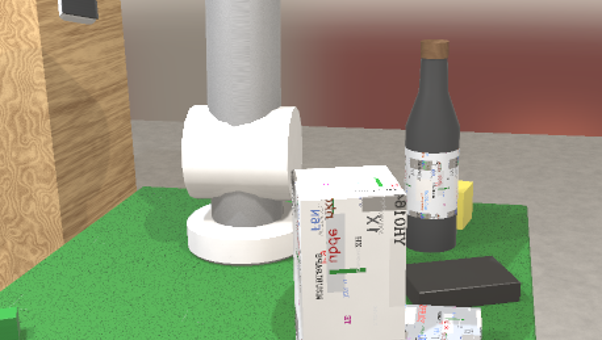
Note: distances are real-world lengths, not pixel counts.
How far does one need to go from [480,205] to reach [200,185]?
383mm

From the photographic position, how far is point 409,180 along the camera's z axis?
0.936 metres

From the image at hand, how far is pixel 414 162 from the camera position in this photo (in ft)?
3.029

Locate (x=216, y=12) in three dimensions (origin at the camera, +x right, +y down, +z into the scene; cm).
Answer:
(-8.8, -16.4, 90.1)

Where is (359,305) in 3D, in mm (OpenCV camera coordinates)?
(39, 90, 563)

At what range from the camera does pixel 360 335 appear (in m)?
0.570

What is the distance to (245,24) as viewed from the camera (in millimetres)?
894

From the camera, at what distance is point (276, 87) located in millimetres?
925

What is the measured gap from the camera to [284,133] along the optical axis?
899 mm

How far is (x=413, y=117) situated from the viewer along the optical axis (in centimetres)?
91.9

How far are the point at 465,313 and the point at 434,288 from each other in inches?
2.69

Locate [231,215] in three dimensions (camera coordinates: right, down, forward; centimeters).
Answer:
(-7.5, 5.0, 93.5)

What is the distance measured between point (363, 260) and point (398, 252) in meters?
0.024

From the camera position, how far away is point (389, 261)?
1.827ft

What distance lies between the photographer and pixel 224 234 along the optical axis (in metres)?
0.917
